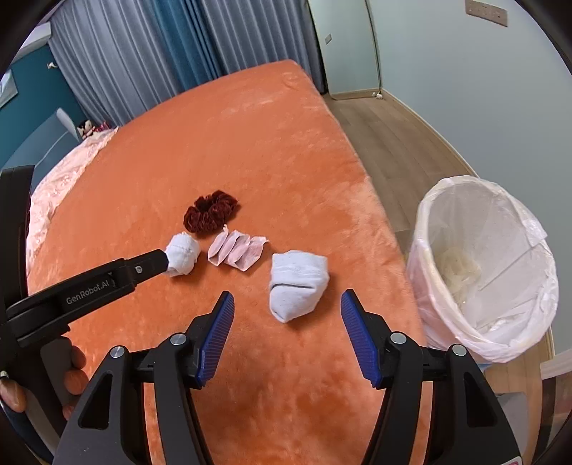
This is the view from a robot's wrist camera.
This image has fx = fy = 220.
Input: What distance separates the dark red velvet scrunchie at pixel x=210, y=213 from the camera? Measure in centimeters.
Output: 30.3 cm
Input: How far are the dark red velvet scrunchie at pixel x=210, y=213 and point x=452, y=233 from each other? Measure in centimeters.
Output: 39.2 cm
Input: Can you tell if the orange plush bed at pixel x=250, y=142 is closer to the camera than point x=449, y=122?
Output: Yep
